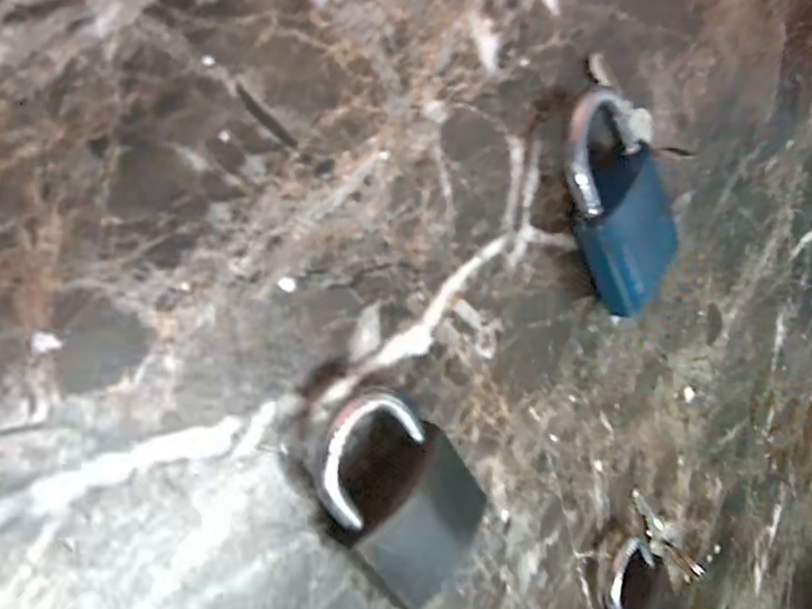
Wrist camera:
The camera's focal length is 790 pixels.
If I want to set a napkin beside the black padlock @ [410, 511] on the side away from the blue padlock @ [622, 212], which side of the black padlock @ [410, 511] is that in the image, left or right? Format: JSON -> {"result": "left"}
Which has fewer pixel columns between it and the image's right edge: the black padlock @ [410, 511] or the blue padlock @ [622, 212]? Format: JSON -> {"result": "the blue padlock"}
